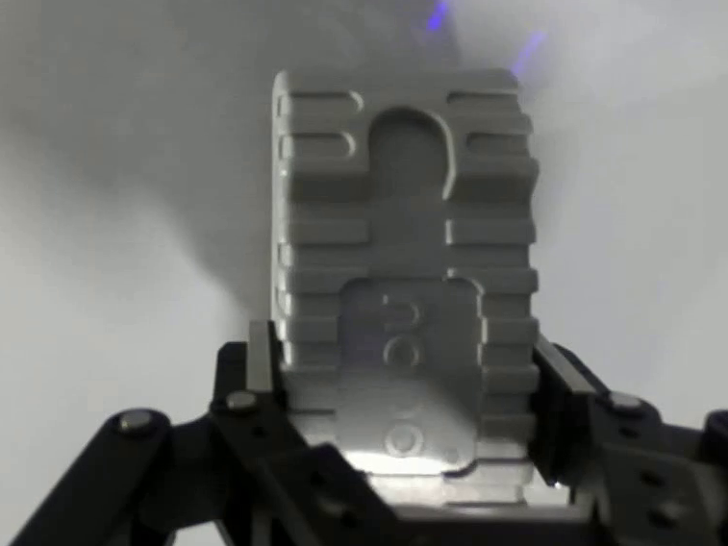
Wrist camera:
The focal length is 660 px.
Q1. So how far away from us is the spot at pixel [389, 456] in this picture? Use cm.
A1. Roughly 14.0 centimeters

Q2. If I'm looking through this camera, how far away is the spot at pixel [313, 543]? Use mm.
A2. Roughly 84 millimeters

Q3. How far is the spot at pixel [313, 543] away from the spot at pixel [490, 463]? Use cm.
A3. Roughly 6.9 centimeters

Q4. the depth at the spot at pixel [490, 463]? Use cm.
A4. Roughly 14.4 centimeters

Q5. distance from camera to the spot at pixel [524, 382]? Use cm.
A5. Roughly 14.2 centimeters

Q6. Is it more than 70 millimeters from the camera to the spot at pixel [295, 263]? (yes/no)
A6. Yes

